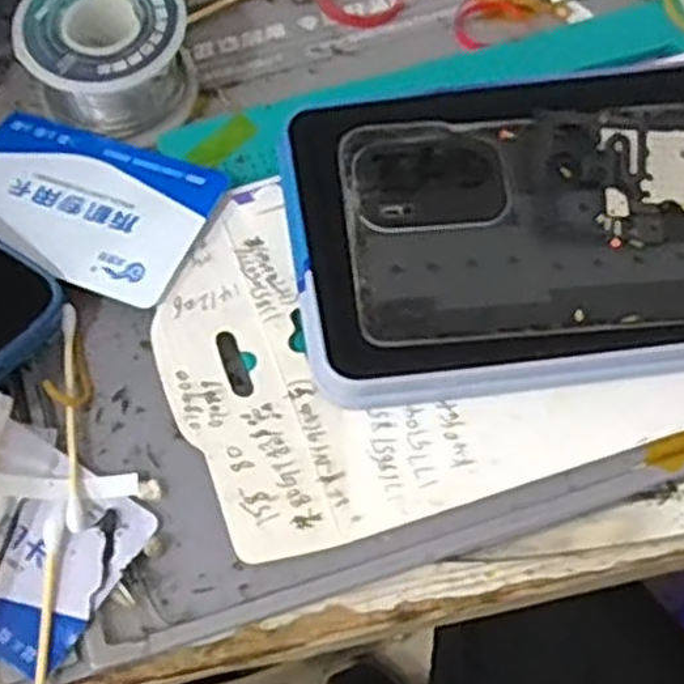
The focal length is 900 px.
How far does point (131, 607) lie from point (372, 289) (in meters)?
0.11

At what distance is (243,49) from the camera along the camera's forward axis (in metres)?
0.33

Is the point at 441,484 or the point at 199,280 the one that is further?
the point at 199,280

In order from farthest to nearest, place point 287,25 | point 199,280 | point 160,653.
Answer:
point 287,25
point 199,280
point 160,653

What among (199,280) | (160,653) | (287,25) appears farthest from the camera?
(287,25)

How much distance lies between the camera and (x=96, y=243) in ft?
0.91

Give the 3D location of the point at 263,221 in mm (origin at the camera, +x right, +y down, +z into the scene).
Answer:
(-25, -37, 284)

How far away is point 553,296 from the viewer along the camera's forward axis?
26.3 centimetres

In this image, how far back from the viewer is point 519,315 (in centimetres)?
26.0

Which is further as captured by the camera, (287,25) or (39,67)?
(287,25)

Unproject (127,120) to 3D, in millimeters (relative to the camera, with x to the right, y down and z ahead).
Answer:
(-73, -74, 308)

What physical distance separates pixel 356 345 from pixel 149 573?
0.278 ft

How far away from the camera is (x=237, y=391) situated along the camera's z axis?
256mm

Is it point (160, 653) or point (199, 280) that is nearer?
point (160, 653)

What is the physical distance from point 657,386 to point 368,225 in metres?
0.10

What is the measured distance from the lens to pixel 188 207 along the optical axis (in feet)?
0.92

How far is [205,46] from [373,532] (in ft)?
0.62

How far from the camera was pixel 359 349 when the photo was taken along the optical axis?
9.87 inches

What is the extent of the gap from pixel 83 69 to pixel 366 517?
16.2 cm

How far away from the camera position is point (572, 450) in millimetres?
255

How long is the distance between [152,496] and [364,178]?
4.52 inches

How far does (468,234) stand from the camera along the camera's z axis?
0.897ft

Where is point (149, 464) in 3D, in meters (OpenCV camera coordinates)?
(-0.055, 0.035, 0.250)
